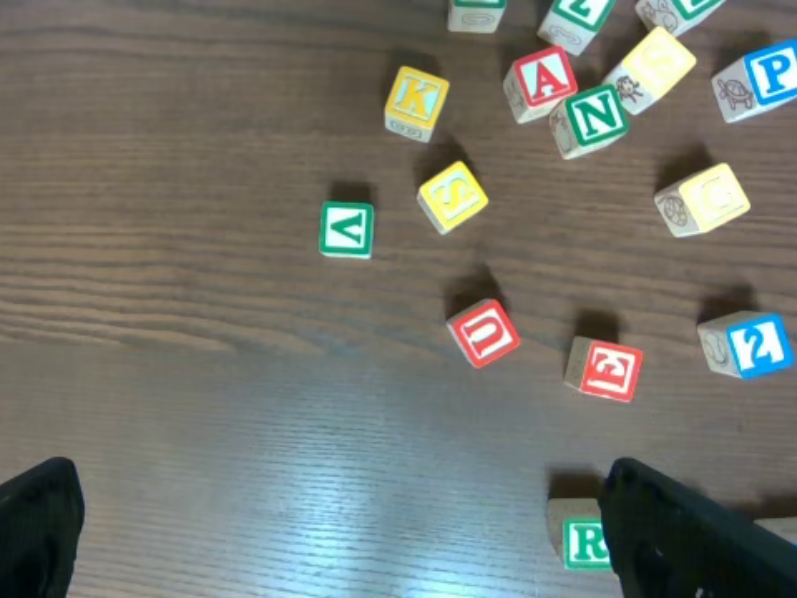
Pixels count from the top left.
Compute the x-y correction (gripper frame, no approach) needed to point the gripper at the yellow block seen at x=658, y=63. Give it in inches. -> It's 7.1in right and 2.3in up in the gripper's frame.
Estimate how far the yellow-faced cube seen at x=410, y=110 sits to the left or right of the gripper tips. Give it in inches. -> I'd say 1.7in right.
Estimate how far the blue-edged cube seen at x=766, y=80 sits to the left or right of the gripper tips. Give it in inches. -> I'd say 9.4in right.
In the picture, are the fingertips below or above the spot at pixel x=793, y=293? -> The fingertips appear below the spot at pixel x=793, y=293 in the picture.
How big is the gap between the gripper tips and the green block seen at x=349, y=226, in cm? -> That's about 23.5cm.
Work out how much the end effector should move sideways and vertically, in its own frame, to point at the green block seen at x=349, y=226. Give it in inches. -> The sideways and vertical offset from the gripper's axis to the green block seen at x=349, y=226 is 0.3in right and 1.1in down.
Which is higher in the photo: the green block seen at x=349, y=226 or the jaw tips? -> The green block seen at x=349, y=226 is higher in the photo.
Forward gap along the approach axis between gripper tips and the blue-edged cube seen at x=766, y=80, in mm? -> Roughly 248mm ahead of the tips.
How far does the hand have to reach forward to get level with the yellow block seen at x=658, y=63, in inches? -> 10.1in ahead.
